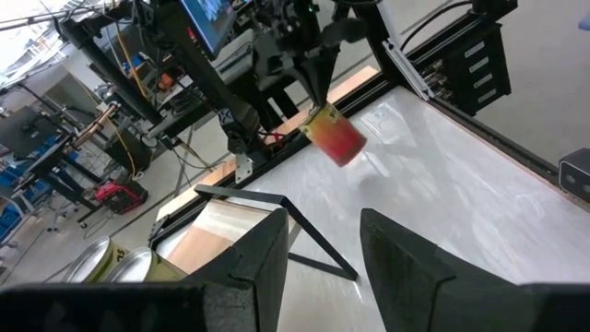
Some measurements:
> Is the can at 99,258 left or right of the robot hand?
left
> gripper pushed 11 cm where it points... still short of the can at 99,258?
yes
> wrist view, how much up or down to line the jaws with the can at 99,258, in cm?
down: 13.1 cm
